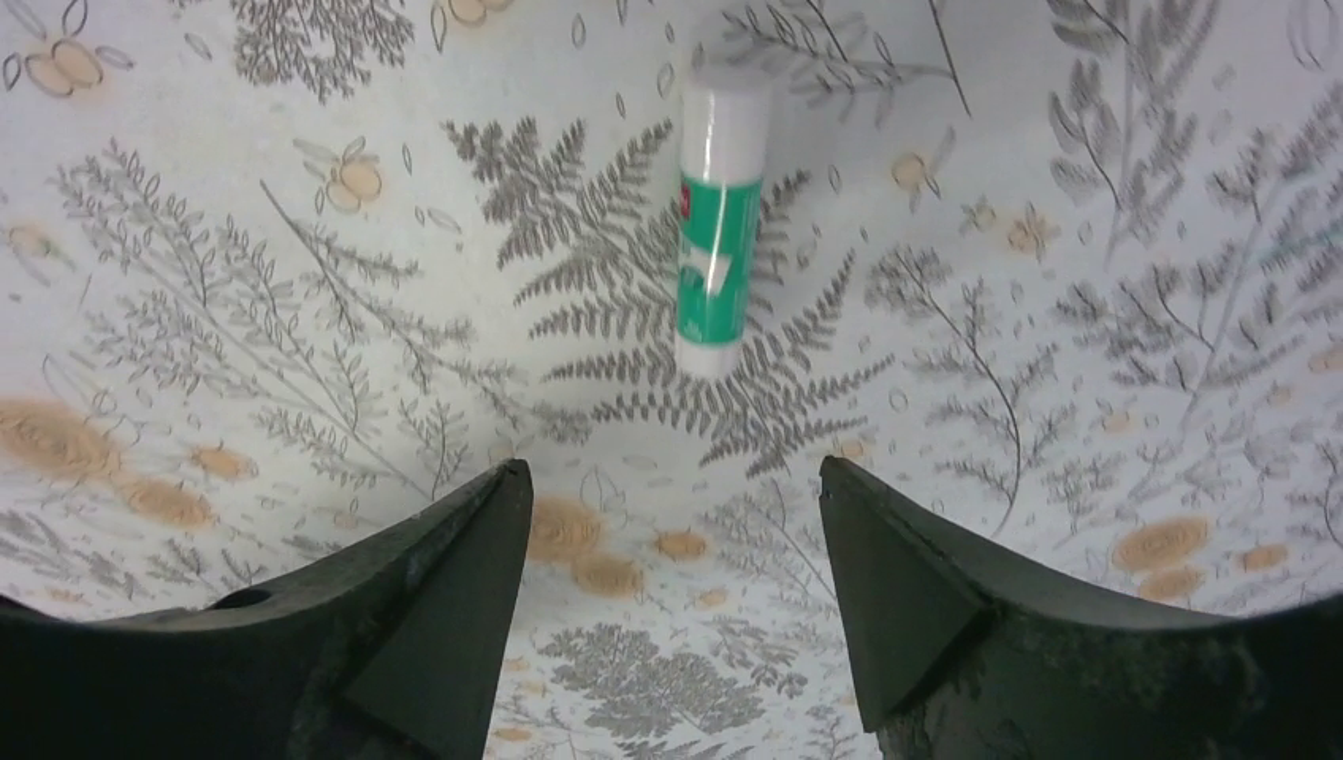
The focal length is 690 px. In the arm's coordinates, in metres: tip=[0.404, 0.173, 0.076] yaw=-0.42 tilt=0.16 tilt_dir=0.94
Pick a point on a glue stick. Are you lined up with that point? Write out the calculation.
Glue stick: at (724, 94)
Where the gripper would land: (668, 297)
Gap right in the image ≈ 0.014 m
Gap up in the image ≈ 0.062 m
Image right, in the arm's axes = (cos(yaw), sin(yaw)) = (cos(-0.42), sin(-0.42)) = (0.913, -0.408)
Image up, in the arm's axes = (-sin(yaw), cos(yaw)) = (0.408, 0.913)
Move = gap right × image right + gap up × image up = 0.014 × (0.913, -0.408) + 0.062 × (0.408, 0.913) = (0.038, 0.051) m
New position = tip + move = (0.404, 0.173) + (0.038, 0.051) = (0.442, 0.224) m
Length of the move = √(0.038² + 0.051²) = 0.064 m
Lined up (within 0.02 m)? 0.064 ≥ 0.02, so no
